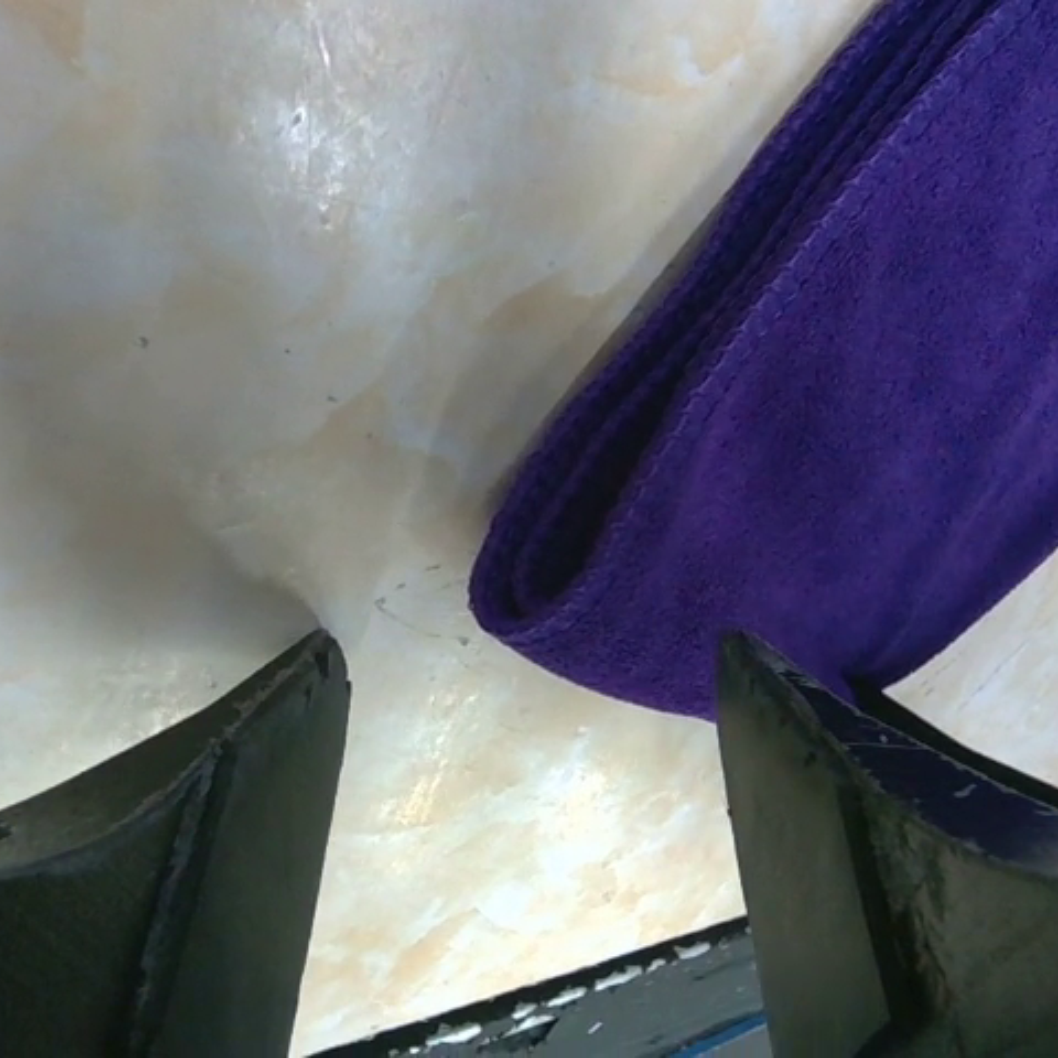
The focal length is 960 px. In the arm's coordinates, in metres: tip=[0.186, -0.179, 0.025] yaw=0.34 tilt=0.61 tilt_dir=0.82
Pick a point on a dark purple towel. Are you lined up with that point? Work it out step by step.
Dark purple towel: at (1052, 188)
Going straight down, the gripper lands at: (485, 607)
Gap right in the picture: about 0.114 m
Gap up in the picture: about 0.054 m
Picture right, in the arm's axes = (cos(yaw), sin(yaw)) = (cos(0.34), sin(0.34)) = (0.943, 0.333)
Picture up, in the arm's axes = (-sin(yaw), cos(yaw)) = (-0.333, 0.943)
Move = gap right * picture right + gap up * picture up = 0.114 * (0.943, 0.333) + 0.054 * (-0.333, 0.943) = (0.090, 0.089) m
Target = tip + move = (0.186, -0.179) + (0.090, 0.089) = (0.276, -0.090) m
Distance to move = sqrt(0.090^2 + 0.089^2) = 0.127 m
Lined up (within 0.02 m)? 0.127 >= 0.02, so no
